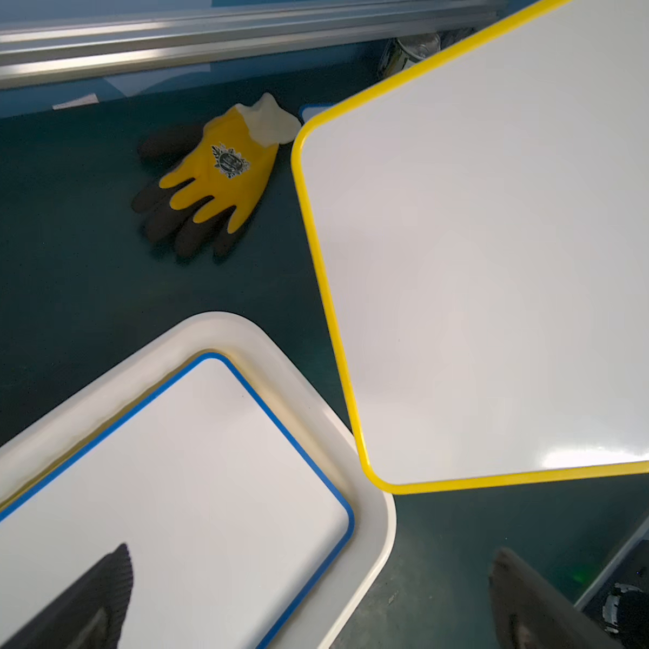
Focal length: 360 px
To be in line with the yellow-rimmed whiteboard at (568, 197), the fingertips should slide 117 millimeters right.
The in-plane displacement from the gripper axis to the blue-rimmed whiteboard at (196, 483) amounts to 101 millimeters left and 167 millimeters down.
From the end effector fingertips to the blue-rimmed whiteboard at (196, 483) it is 262 millimeters.
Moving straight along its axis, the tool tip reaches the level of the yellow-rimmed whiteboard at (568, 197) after 110 millimeters.
